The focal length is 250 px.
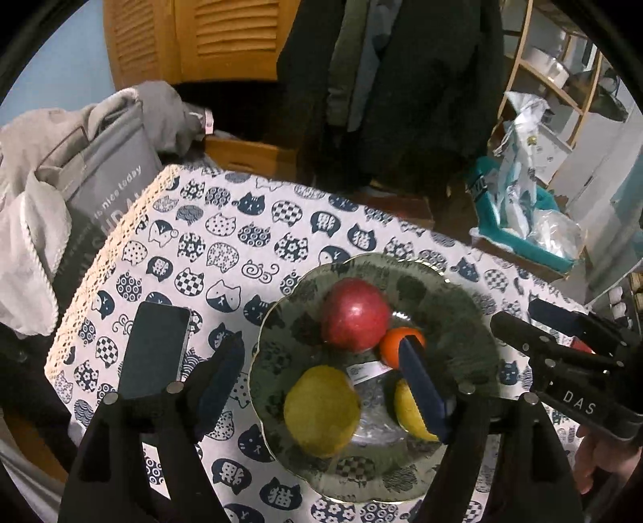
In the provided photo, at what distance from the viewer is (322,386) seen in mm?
174

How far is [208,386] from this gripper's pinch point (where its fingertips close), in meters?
0.069

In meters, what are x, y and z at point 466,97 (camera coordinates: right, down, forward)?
(0.299, -0.355, 0.341)

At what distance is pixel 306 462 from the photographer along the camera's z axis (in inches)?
6.41

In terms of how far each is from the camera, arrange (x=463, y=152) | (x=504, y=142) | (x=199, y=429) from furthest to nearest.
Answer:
(x=463, y=152), (x=504, y=142), (x=199, y=429)

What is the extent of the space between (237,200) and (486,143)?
51.1 centimetres

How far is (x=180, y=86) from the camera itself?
512 millimetres

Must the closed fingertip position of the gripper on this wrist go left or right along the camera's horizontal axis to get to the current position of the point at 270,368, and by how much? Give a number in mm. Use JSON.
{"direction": "left", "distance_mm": 49}

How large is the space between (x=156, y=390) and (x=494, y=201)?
700mm

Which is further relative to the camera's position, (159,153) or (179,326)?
(159,153)

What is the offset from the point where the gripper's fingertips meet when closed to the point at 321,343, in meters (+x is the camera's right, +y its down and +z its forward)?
(0.002, 0.041, 0.124)

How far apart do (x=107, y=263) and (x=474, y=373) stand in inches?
18.68

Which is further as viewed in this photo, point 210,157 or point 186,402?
point 210,157

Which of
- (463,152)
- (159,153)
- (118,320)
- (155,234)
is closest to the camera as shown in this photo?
(118,320)

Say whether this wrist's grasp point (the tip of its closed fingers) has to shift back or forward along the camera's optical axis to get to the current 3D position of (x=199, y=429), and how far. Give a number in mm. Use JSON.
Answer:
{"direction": "back", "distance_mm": 68}

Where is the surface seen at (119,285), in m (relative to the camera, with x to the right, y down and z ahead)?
(-0.256, 0.017, 0.238)

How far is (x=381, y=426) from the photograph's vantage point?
0.686 ft

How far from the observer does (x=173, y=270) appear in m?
0.269

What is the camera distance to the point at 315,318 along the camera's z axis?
268 mm

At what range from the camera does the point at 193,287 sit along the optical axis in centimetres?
26.5

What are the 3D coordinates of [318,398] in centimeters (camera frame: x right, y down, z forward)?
(-0.1, 9.5, 16.7)

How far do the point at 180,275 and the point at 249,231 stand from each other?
0.104m

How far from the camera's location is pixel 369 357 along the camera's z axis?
0.248 metres

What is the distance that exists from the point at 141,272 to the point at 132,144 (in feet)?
0.757

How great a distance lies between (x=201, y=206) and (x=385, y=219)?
25.2 centimetres

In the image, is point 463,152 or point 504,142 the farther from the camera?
point 463,152

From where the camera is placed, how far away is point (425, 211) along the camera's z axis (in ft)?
2.141
